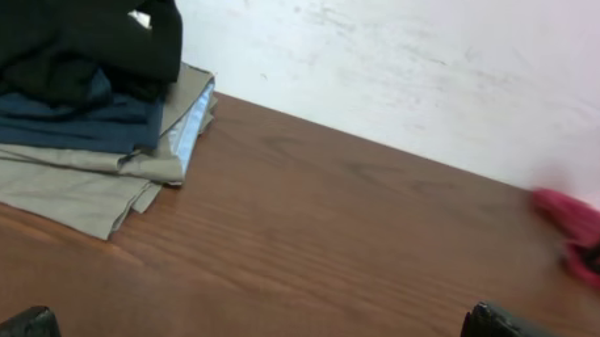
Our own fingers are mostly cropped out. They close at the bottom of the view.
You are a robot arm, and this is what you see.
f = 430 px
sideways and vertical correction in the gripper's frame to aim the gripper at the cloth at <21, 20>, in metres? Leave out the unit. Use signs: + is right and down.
(-0.201, -0.034)
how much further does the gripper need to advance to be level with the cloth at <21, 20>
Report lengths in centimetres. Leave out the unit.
30.1
